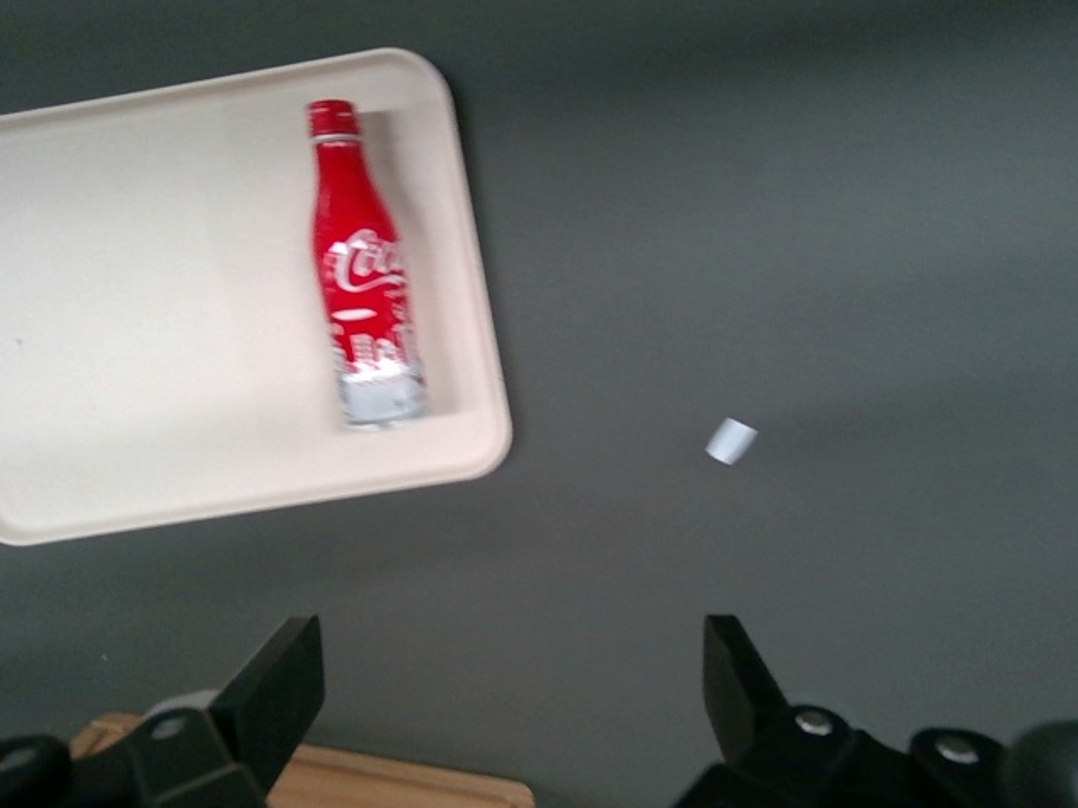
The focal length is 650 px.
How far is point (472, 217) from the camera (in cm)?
40.4
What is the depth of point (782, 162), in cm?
39.7
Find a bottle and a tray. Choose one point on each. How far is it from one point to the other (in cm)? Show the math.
Bottle: at (357, 244), depth ≈ 36.5 cm
Tray: at (170, 396), depth ≈ 42.9 cm
Difference across the image ≈ 16.7 cm
Depth difference = 42.9 - 36.5 = 6.4 cm
Distance = sqrt(difference across the image^2 + depth difference^2) = sqrt(16.7^2 + 6.4^2) = 17.9 cm
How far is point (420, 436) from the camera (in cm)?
43.6
